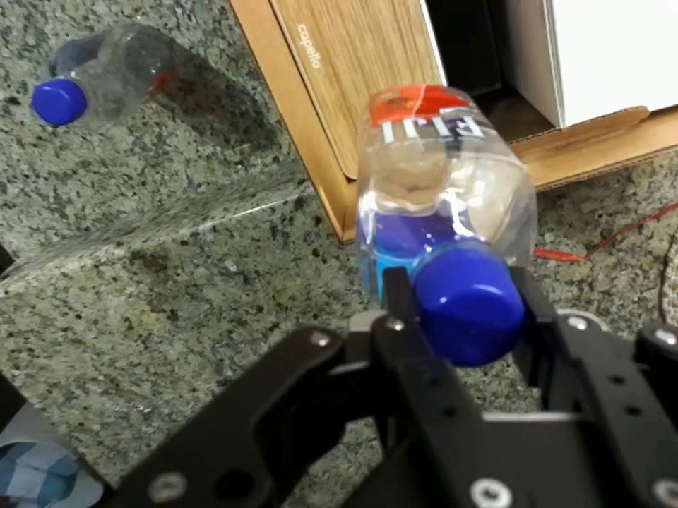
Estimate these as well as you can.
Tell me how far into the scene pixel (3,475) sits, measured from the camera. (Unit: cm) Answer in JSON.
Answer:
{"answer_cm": 179.7}
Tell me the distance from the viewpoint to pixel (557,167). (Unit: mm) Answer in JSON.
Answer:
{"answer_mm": 315}
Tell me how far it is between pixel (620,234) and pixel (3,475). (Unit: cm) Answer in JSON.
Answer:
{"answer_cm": 205.9}
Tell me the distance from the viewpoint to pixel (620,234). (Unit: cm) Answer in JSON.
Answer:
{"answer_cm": 47.8}
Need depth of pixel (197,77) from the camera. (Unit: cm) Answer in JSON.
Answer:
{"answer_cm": 54.0}
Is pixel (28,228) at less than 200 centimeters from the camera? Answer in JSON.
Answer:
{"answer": true}
